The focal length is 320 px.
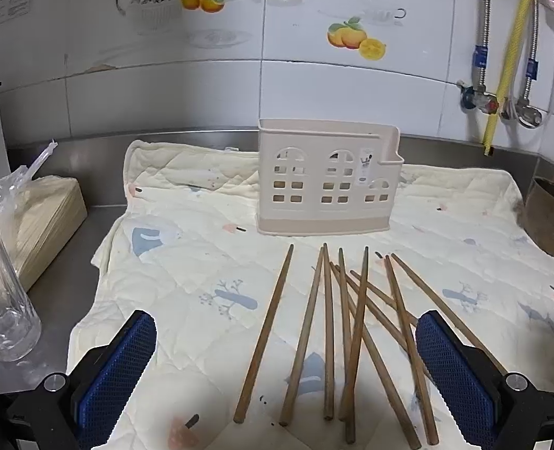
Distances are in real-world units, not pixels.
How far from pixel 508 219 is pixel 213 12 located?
0.63 m

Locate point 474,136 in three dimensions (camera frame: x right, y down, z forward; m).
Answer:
(0.393, -0.178, 0.538)

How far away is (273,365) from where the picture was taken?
251 mm

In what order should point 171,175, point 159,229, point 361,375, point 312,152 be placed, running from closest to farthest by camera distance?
point 361,375 < point 312,152 < point 159,229 < point 171,175

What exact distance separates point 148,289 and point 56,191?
24.0 cm

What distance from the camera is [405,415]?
0.670ft

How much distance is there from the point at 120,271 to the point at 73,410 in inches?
12.08

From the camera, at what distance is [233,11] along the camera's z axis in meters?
0.40

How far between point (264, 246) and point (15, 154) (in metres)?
0.48

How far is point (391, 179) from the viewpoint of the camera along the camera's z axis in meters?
0.41

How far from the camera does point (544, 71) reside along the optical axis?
1.494ft

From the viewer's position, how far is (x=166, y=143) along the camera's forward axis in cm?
44.3

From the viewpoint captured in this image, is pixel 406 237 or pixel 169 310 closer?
pixel 169 310

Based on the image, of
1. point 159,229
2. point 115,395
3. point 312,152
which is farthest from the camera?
point 159,229

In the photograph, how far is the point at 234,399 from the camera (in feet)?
0.72

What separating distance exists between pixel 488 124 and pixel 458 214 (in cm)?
20.8

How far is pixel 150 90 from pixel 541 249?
69.3 cm

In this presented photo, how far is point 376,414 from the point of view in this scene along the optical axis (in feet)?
0.68

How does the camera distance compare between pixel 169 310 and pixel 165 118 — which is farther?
pixel 165 118

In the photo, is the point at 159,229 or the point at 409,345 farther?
the point at 159,229

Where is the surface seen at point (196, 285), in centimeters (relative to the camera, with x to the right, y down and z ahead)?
(-8.6, 6.5, 33.3)

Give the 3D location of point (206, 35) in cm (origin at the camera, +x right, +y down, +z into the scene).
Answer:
(-10.6, -28.2, 41.3)

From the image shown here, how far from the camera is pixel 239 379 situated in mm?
237
